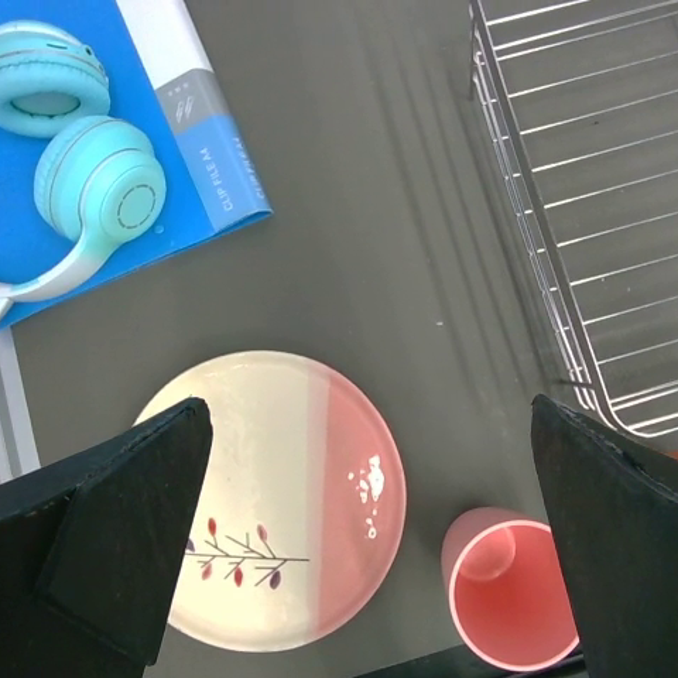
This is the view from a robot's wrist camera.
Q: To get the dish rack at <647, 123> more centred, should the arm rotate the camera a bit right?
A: Yes
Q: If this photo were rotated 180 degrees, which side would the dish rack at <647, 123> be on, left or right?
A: Left
